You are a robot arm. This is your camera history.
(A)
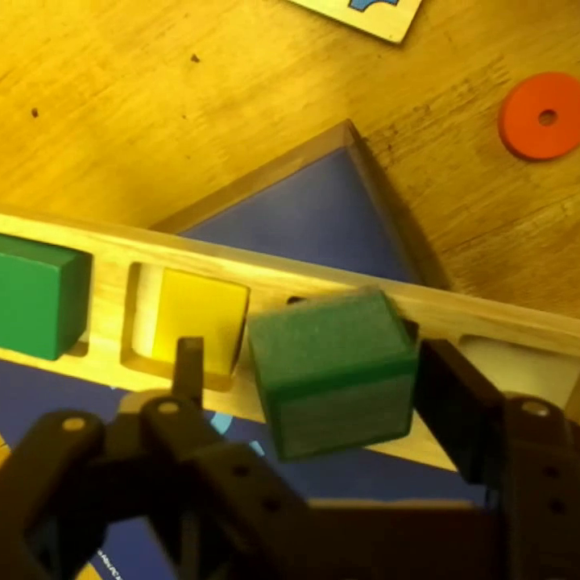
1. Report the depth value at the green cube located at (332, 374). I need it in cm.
15.0
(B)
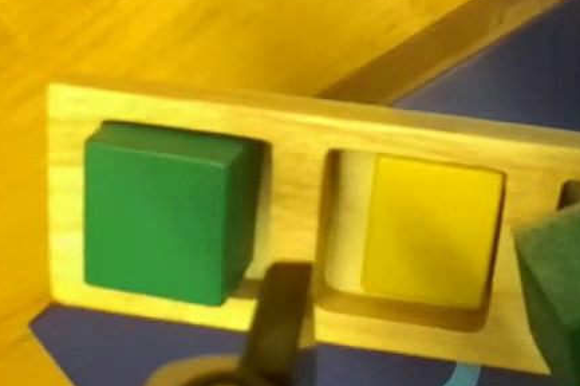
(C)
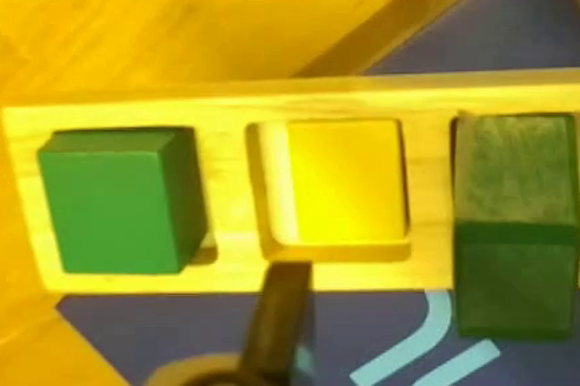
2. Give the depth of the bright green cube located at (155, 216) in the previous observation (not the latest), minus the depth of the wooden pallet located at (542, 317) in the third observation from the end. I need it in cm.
3.6
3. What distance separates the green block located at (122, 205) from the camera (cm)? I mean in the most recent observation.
22.7
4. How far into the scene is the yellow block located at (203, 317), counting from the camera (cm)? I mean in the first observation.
18.8
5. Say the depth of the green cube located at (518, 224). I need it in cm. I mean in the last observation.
20.0
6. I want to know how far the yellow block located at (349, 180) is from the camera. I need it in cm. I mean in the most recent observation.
23.1
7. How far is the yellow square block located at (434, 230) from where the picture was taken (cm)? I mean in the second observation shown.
21.4
